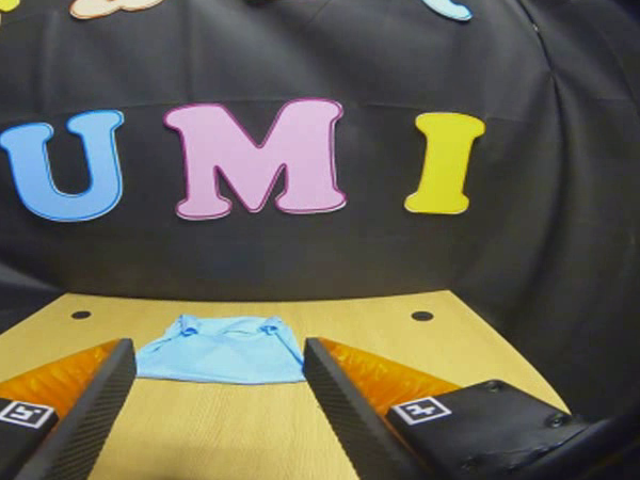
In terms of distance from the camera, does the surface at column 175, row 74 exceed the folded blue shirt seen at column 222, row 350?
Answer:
Nope
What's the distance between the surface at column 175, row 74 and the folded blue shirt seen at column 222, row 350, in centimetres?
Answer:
roughly 68 centimetres
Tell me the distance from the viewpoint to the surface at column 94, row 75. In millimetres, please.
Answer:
About 486 millimetres from the camera.
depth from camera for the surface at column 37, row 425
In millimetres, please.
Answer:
44 millimetres from the camera.
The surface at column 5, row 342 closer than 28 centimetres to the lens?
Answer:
Nope
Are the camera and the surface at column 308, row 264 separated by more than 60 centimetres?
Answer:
Yep
